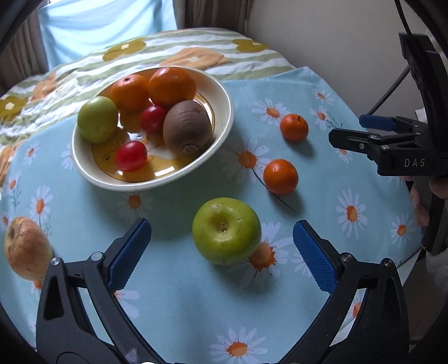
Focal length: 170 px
**Question:** Could you tell me the width of the green apple at pixel (226, 230)?
**Answer:** 48 mm

**Question:** Give me the width of the kiwi at pixel (187, 126), please.
**Answer:** 47 mm

**Question:** Which is the closer of the two, the mandarin at pixel (171, 85) or the green apple at pixel (226, 230)?
**Answer:** the green apple

